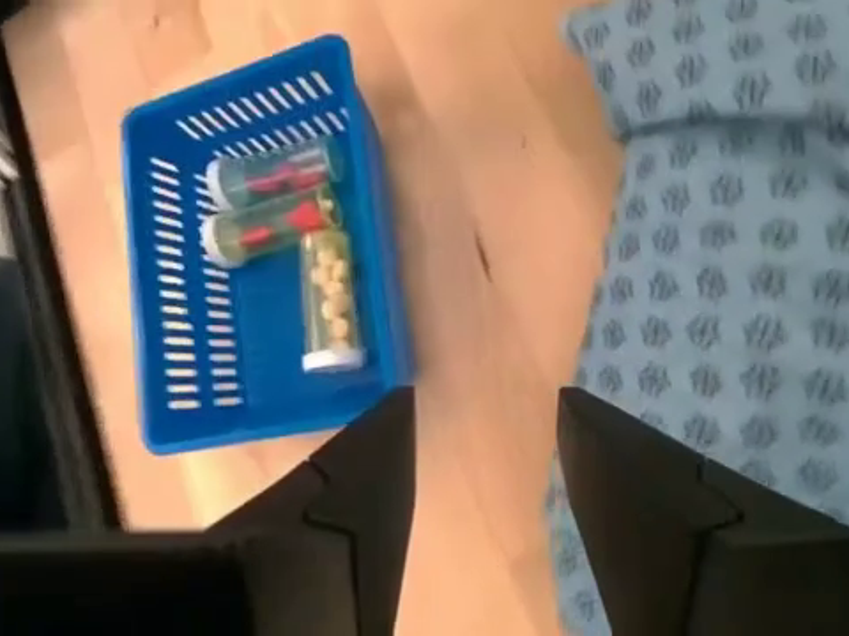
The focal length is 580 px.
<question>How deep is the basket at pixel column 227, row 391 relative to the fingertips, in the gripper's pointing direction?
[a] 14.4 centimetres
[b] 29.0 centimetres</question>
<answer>a</answer>
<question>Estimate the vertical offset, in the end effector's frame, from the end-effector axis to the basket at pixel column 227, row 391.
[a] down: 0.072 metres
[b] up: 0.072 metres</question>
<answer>a</answer>
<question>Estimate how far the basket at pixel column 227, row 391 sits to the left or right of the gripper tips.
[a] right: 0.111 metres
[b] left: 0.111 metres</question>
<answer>b</answer>
